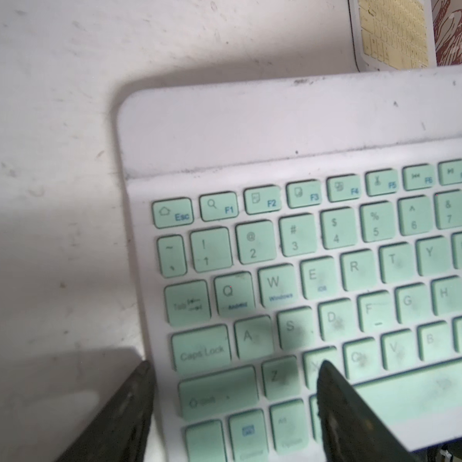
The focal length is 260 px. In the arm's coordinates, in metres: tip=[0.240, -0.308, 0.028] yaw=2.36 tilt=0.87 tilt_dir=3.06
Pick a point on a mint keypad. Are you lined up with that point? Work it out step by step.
Mint keypad: pixel (384, 260)
Going straight down, the gripper lands at: (233, 373)
Error right in the picture ≈ 0.048 m
Error up in the picture ≈ 0.037 m
Picture right, in the arm's axes = (cos(yaw), sin(yaw)) = (cos(2.36), sin(2.36)) = (-0.710, 0.704)
Picture up, in the arm's axes = (-sin(yaw), cos(yaw)) = (-0.704, -0.710)
Move = error right × picture right + error up × picture up = 0.048 × (-0.710, 0.704) + 0.037 × (-0.704, -0.710) = (-0.060, 0.008) m
Goal = tip + move = (0.240, -0.308) + (-0.060, 0.008) = (0.180, -0.300) m
Distance to move = √((-0.060)² + 0.008²) = 0.061 m
Lined up (within 0.02 m)? 0.061 ≥ 0.02, so no
